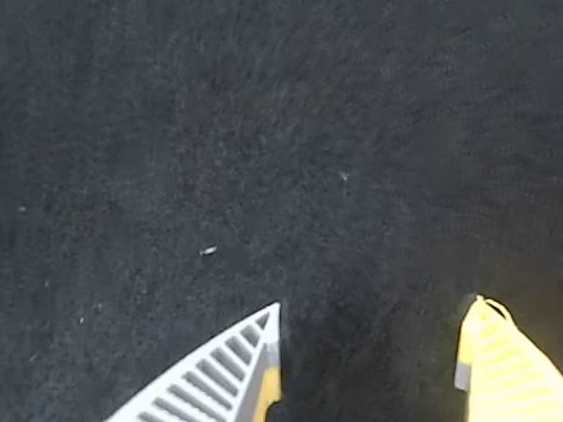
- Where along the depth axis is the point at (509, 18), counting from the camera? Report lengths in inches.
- Approximately 7.1 inches.
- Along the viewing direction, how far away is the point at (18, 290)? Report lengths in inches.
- It's 5.8 inches away.
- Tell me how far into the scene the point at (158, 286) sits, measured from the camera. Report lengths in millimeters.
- 150 millimeters.
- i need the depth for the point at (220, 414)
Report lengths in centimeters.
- It's roughly 9.8 centimeters from the lens.
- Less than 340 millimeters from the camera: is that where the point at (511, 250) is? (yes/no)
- Yes.
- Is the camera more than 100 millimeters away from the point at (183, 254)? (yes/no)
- Yes.
